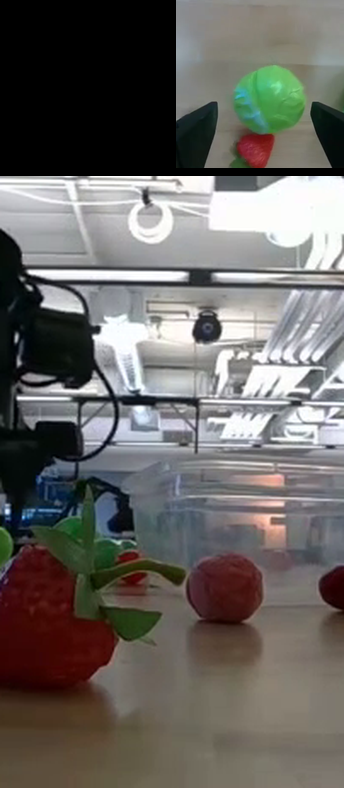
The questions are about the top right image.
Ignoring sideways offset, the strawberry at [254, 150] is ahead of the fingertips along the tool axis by 1 cm.
